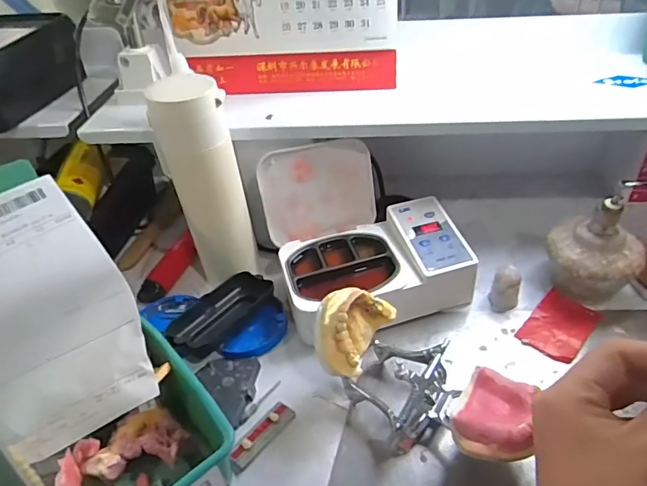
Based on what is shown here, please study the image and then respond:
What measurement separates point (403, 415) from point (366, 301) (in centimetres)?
9.5

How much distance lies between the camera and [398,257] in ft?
1.594

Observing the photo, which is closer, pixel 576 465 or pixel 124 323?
pixel 576 465

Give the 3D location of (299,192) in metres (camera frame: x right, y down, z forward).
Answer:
(-0.025, -0.056, 0.519)

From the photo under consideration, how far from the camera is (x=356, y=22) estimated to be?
0.500 meters

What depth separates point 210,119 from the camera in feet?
1.401

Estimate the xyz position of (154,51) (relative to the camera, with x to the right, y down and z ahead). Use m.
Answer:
(-0.185, -0.211, 0.537)

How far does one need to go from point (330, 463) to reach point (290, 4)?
1.469ft

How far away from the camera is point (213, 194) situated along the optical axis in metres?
0.469

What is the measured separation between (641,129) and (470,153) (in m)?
0.330

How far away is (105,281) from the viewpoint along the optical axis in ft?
1.329

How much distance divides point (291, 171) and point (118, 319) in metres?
0.219

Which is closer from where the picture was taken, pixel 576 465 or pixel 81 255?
pixel 576 465

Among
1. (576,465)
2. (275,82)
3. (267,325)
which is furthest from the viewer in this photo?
(275,82)

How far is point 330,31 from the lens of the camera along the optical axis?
0.509 meters

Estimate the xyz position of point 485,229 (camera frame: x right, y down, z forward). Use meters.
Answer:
(0.205, -0.018, 0.583)

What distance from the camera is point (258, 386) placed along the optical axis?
44.3 centimetres

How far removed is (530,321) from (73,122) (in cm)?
53.6

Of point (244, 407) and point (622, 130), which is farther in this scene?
point (622, 130)

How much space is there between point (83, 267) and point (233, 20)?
0.299m

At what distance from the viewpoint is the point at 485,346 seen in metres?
0.455

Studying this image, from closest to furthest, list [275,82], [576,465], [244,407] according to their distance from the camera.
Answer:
1. [576,465]
2. [244,407]
3. [275,82]

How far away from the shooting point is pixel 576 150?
65.0cm
